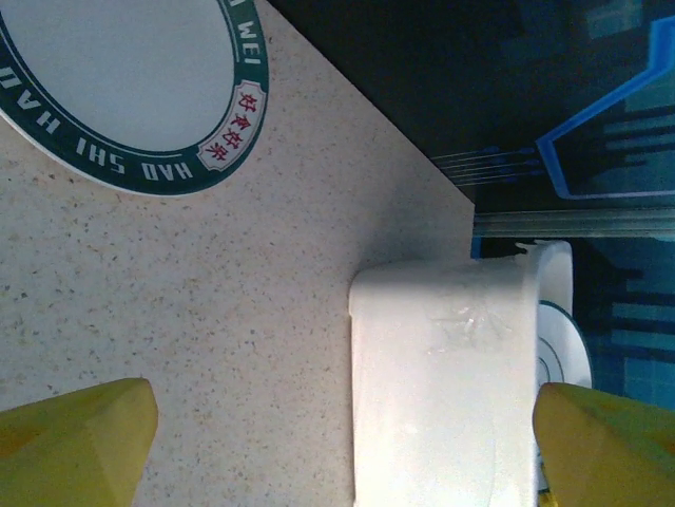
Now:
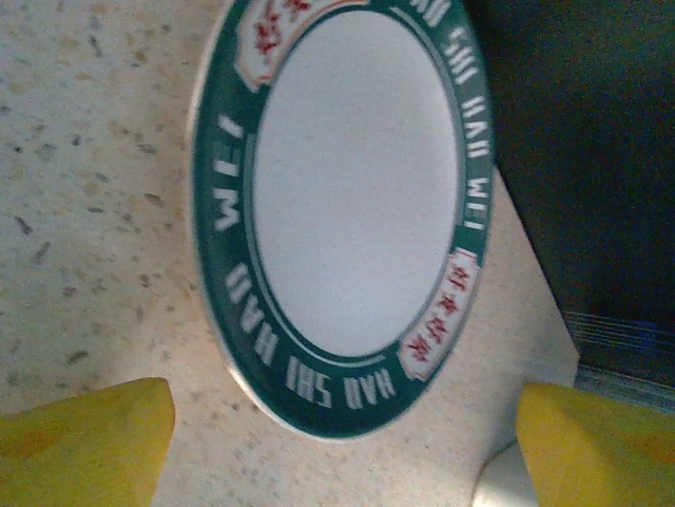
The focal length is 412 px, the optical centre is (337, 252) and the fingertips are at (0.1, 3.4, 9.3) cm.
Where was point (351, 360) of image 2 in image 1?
[147, 153]
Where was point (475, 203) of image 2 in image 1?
[249, 43]
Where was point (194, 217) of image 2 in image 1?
out of view
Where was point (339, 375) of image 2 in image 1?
[134, 159]
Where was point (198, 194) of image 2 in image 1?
out of view
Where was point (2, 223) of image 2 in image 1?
out of view
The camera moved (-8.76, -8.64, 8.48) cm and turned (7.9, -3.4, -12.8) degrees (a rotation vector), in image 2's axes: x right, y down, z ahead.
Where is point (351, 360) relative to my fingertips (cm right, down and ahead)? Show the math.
Same point in image 1: (147, 153)
Lens distortion: small
With the camera's turn undone = (147, 153) rotated by (-7.9, 3.4, 12.8) degrees = (200, 178)
Shift in y = 178 - 360 = -182 px
Pixels from centre = 178 - 252 = -74 px
Depth = (focal length * move down - pixels from centre * move ahead) / shift = (412 * (-8.64) - (-74) * 8.48) / (-182) = (-3559.68 - (-627.52)) / (-182) = -2932.16 / (-182) = 16.1 cm
Right of the camera = (x - centre x) * depth / focal length = (351 - 337) * 16.1 / 412 = 0.5 cm
Down from the camera = (y - centre y) * depth / focal length = (360 - 252) * 16.1 / 412 = 4.2 cm
Offset = (right, down, depth) - fingertips = (0.5, 4.2, 16.1) - (0.1, 3.4, 9.3) = (0.4, 0.8, 6.8) cm
Between the fingers? no
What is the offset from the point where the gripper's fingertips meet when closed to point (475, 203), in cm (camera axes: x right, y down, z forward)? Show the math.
Same point in image 1: (249, 43)
Lens distortion: small
With the camera's turn undone = (249, 43) rotated by (-7.9, 3.4, 12.8) degrees = (318, 101)
Shift in x = 318 - 475 = -157 px
Pixels from centre = 318 - 337 = -19 px
Depth = (focal length * move right - pixels from centre * move ahead) / shift = (412 * (-8.76) - (-19) * 8.48) / (-157) = (-3609.12 - (-161.12)) / (-157) = -3448 / (-157) = 22.0 cm
Right of the camera = (x - centre x) * depth / focal length = (475 - 337) * 22.0 / 412 = 7.4 cm
Down from the camera = (y - centre y) * depth / focal length = (203 - 252) * 22.0 / 412 = -2.6 cm
Offset = (right, down, depth) - fingertips = (7.4, -2.6, 22.0) - (0.1, 3.4, 9.3) = (7.3, -6.0, 12.7) cm
Between the fingers? no
